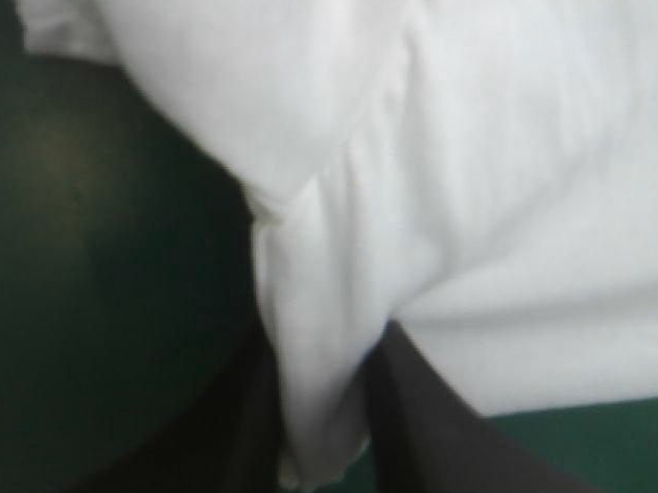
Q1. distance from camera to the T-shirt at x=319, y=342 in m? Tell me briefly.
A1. Along the camera's viewing axis, the T-shirt at x=319, y=342 is 0.107 meters out.

